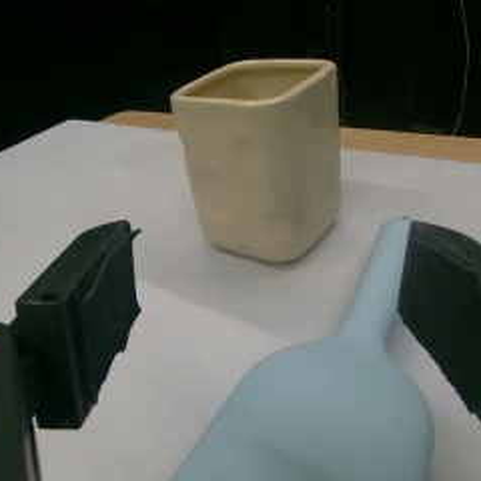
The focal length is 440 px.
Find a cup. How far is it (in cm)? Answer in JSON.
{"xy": [253, 111], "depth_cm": 21.6}
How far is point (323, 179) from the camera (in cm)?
26.5
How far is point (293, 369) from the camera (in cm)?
16.5
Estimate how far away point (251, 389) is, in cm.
16.2
